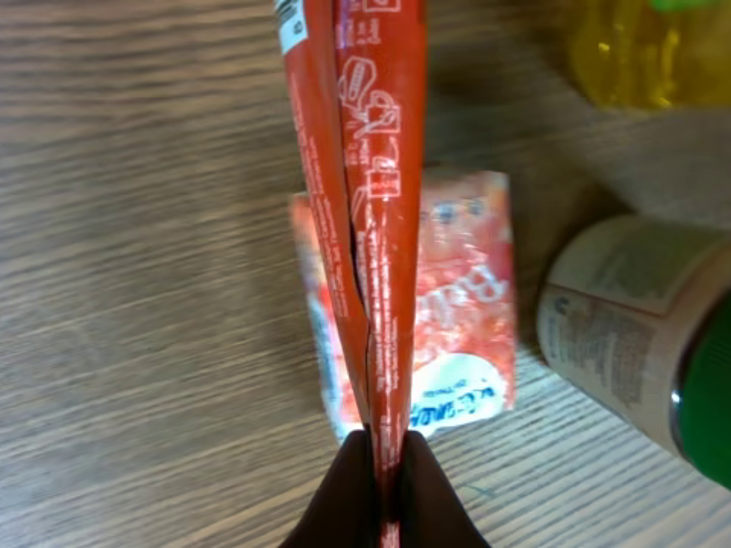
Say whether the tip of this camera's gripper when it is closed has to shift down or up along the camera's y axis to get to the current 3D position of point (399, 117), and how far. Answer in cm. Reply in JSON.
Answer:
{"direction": "up", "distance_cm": 5.7}

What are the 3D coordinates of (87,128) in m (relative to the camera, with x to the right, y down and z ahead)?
(-0.067, -0.035, 0.120)

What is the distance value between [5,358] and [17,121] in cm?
5.9

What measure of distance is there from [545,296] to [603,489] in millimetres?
110

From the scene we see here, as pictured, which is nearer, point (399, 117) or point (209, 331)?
point (399, 117)

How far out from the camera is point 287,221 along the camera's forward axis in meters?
0.14

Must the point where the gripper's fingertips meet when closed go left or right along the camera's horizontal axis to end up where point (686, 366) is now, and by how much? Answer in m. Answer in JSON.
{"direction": "right", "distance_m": 0.073}

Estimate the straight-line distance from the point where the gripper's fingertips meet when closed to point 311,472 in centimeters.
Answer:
7.9

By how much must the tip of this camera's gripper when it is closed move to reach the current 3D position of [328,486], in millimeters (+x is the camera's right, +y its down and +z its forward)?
(-9, -5, -25)

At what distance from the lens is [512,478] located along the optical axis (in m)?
0.19

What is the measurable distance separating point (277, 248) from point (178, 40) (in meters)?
0.06

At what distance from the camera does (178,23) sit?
0.395ft

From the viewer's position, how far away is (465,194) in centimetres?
12.4

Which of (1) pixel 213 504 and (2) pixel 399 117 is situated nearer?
(2) pixel 399 117

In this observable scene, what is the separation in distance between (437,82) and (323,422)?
11.1 cm

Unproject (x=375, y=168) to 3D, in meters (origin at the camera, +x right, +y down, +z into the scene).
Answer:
(0.002, -0.015, 0.072)

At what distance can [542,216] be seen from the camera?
16.7cm

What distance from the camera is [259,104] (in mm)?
131

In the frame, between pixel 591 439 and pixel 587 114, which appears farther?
pixel 591 439

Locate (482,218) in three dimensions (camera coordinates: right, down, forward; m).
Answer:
(0.030, -0.014, 0.126)

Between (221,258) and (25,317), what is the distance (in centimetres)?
5.0

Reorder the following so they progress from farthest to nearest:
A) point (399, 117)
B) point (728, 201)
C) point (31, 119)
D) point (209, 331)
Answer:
point (728, 201)
point (209, 331)
point (31, 119)
point (399, 117)

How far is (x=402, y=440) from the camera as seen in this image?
8.0cm

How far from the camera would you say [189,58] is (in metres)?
0.12

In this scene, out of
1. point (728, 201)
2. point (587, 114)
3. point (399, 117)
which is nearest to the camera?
point (399, 117)

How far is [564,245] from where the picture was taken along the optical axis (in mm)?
172

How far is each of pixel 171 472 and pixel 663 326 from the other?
14.4 centimetres
